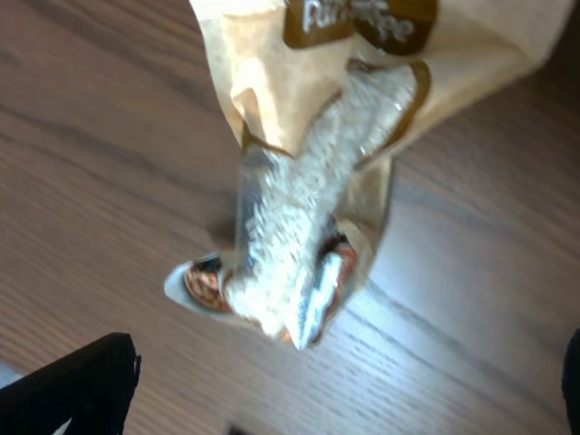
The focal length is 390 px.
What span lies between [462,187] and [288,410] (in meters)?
0.173

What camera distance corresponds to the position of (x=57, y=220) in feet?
0.881

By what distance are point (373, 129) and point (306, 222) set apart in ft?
0.151

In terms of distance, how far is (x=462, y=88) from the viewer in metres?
0.147

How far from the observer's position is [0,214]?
28.2cm

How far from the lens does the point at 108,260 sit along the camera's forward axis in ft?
0.865

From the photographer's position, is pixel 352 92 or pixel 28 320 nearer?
pixel 352 92

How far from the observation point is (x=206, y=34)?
0.191 m

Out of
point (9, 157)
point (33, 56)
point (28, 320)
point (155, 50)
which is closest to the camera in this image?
point (155, 50)

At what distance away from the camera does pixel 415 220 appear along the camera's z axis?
0.648 feet

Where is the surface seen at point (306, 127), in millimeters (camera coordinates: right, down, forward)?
(7, -38, 167)

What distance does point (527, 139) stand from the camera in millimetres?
173

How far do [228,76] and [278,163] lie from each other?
0.169 feet

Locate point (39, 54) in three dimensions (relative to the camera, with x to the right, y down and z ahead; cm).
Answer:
(-14.8, -9.6, 24.3)

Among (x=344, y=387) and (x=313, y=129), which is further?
(x=344, y=387)

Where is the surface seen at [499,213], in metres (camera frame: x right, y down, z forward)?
(0.103, -0.002, 0.184)

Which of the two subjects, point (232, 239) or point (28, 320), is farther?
point (28, 320)

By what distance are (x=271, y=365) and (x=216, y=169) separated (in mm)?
124

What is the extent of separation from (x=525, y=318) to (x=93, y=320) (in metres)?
0.271

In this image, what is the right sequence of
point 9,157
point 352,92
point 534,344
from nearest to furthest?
point 352,92, point 534,344, point 9,157

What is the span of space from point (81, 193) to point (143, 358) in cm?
11.6

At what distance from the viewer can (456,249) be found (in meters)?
0.194

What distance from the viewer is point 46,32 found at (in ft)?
0.779
